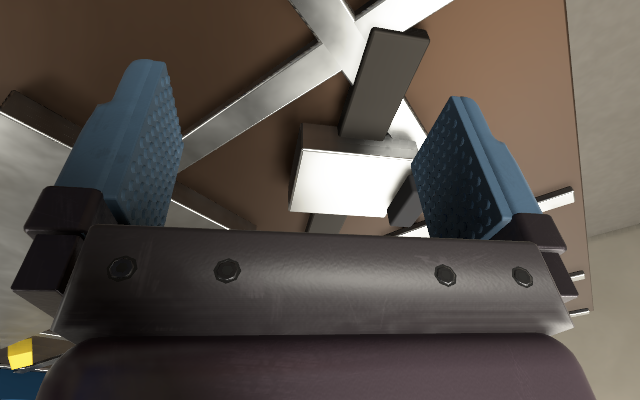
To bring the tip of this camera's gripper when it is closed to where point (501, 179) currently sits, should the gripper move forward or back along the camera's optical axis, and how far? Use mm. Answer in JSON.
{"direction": "back", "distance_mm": 30}

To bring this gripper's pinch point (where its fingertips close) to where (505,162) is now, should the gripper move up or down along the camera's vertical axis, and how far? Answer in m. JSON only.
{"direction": "down", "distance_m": 0.018}

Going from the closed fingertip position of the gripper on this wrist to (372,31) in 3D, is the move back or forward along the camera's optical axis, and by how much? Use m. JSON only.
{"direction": "forward", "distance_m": 0.058}

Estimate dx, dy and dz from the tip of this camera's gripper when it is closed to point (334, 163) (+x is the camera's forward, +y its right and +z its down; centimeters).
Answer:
(12.0, 1.4, 0.3)

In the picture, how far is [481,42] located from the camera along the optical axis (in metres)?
0.206

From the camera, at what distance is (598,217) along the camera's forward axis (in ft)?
6.958

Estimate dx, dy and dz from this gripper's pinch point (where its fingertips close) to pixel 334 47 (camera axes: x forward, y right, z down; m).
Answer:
(0.067, 0.012, -0.058)

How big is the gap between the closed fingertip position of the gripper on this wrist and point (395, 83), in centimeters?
10.8

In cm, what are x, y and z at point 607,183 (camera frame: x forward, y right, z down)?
(182.3, 153.6, -8.8)

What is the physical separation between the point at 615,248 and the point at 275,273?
2.917 metres

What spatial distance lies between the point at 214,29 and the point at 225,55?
0.016 meters

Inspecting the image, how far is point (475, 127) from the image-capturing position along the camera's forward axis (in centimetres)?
11.1

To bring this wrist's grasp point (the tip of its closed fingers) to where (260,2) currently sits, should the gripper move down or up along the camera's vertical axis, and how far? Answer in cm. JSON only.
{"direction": "up", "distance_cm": 7.6}

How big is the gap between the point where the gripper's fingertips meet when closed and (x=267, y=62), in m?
0.103

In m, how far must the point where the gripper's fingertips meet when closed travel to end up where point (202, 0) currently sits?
0.108

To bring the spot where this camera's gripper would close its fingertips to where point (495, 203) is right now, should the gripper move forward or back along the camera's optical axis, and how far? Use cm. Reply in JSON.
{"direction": "back", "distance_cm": 3.4}

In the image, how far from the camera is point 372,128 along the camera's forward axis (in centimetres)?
24.3

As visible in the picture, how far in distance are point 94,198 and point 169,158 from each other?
0.045 metres

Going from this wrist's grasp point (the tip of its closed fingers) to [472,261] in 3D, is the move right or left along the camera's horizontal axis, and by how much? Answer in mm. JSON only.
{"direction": "right", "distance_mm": 36}

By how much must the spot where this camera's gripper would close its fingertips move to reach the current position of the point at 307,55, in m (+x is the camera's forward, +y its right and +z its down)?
(0.071, -0.003, -0.055)
